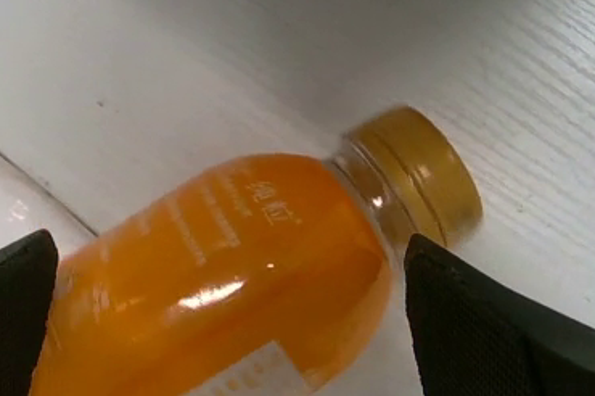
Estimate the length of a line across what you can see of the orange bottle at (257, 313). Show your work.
Actual size ≈ 5.6 cm
Edge pixels: (178, 188), (309, 395)
Apparent size = √((309 - 178)² + (395 - 188)²) = 245 px
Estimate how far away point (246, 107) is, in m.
0.201
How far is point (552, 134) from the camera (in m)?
0.180
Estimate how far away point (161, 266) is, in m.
0.131
